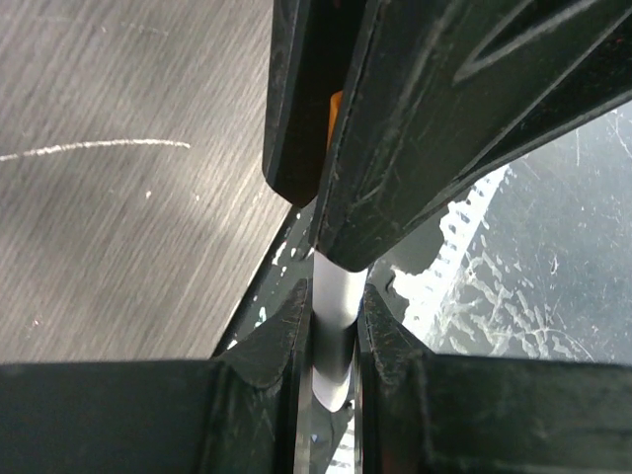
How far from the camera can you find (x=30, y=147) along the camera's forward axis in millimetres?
188

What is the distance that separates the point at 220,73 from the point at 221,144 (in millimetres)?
35

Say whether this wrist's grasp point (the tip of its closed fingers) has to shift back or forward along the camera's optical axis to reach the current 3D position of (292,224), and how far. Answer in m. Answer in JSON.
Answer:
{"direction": "forward", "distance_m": 0.094}

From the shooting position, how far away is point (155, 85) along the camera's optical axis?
20.3 centimetres

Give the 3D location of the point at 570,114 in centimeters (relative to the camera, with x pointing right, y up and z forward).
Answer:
(3.7, 1.8, 6.0)

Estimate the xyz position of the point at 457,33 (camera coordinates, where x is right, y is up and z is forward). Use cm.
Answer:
(1.5, 2.1, 4.3)

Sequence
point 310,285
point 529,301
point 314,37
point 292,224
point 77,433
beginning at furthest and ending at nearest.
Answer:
point 529,301 > point 292,224 > point 310,285 > point 314,37 > point 77,433

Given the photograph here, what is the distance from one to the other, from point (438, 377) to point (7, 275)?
0.215m

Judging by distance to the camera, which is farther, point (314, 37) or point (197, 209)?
point (197, 209)

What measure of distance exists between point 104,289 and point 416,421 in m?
0.205

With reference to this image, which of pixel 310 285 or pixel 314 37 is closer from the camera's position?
pixel 314 37

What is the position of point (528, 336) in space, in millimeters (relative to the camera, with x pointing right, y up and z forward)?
(175, -81, 340)

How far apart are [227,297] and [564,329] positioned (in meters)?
0.296

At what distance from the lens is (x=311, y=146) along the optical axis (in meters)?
0.074

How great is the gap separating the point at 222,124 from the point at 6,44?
0.091 m

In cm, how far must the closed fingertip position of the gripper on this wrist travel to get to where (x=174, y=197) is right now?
10.7

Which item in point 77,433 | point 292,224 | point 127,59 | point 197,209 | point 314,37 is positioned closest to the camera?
point 77,433

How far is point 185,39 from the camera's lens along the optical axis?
0.674 feet

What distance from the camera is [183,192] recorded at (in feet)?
0.710

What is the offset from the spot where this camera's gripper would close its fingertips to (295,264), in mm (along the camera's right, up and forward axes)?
(-16, 3, 98)

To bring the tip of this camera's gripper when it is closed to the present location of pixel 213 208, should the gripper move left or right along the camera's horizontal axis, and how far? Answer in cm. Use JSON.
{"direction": "left", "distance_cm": 5.7}

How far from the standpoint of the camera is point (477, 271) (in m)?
0.305

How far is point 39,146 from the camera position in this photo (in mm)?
189

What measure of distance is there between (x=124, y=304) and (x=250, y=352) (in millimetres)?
154

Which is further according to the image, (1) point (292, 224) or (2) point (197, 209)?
(1) point (292, 224)

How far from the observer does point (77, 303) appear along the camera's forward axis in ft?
0.672

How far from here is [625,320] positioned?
0.399 meters
